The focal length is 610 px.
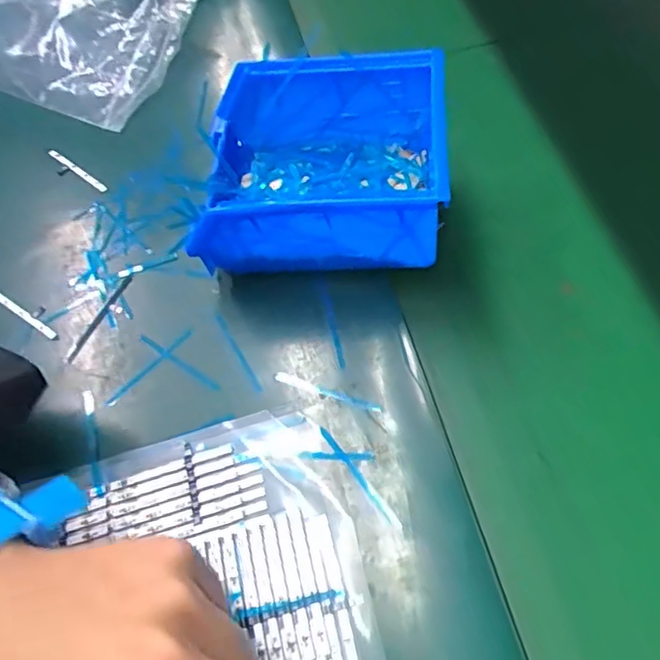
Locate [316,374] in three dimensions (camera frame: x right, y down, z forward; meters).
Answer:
(-0.007, 0.023, 0.329)

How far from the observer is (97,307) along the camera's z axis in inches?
14.64

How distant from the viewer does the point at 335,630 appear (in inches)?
10.72

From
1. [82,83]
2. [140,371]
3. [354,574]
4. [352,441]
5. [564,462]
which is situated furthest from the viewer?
[564,462]

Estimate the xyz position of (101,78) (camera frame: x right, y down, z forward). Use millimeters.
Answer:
(-165, -183, 449)

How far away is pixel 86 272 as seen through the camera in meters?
0.385

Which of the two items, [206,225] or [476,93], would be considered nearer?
[206,225]

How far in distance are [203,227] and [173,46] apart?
0.725ft

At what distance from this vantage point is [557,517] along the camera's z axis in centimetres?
51.3

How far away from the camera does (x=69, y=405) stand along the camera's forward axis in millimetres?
344

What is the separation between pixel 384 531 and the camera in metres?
0.287

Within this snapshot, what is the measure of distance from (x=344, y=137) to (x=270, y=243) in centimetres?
9.5

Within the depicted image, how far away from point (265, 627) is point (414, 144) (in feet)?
0.899

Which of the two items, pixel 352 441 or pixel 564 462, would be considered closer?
pixel 352 441

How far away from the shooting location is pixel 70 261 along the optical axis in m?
0.391

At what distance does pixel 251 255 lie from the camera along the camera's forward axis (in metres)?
0.343

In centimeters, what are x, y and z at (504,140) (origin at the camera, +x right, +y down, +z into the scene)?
(11.3, -12.2, 37.8)

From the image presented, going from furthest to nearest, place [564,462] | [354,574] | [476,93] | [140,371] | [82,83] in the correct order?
[564,462], [82,83], [476,93], [140,371], [354,574]

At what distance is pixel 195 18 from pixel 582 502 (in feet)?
1.664

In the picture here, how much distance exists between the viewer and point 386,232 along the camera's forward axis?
31.0cm

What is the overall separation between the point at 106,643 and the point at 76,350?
190 millimetres

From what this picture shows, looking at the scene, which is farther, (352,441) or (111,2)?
(111,2)

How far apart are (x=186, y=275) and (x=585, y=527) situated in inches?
15.17
